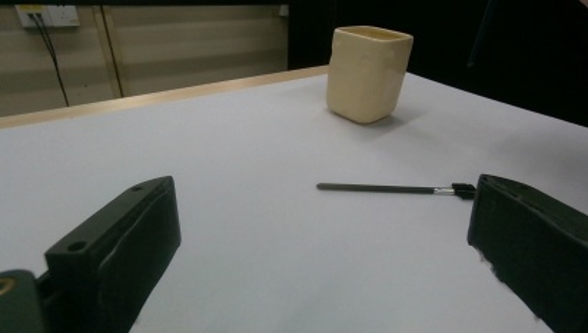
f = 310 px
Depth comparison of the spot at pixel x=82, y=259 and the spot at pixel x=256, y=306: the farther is the spot at pixel x=256, y=306.
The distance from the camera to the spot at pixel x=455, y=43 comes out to thirty-two inches.
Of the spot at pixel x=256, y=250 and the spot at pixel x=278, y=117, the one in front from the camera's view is the spot at pixel x=256, y=250.
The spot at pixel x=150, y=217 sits three inches from the camera.
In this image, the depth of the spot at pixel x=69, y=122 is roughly fourteen inches.
